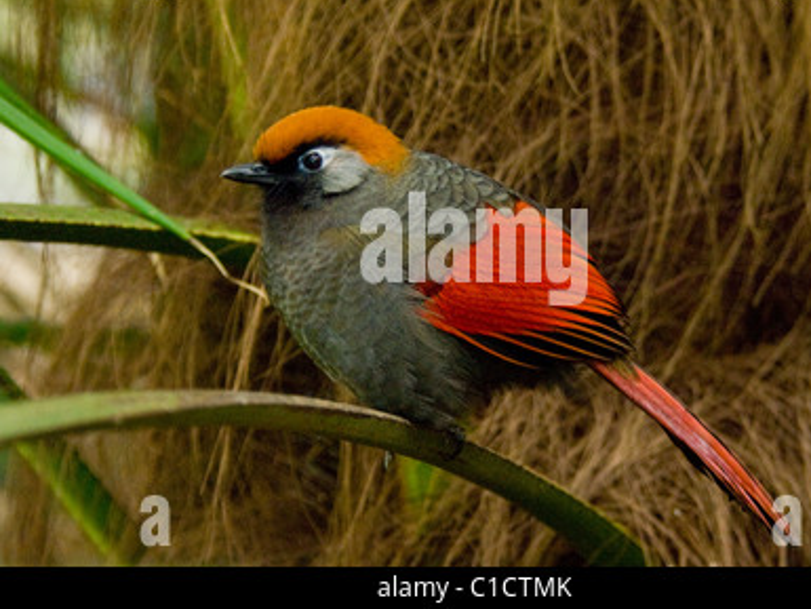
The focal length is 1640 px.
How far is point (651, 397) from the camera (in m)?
0.592
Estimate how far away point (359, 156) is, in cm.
59.4
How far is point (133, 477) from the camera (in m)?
0.762
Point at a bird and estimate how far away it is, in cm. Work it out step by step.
Pixel: (441, 283)
Edges: (239, 165), (778, 515)
Size in the image = √((778 − 239)² + (515 − 165)²) = 643 px
Real size ≈ 23.0 cm
Distance = focal length × real size / size in the image = 1640 × 23.0 / 643 = 58.7 cm
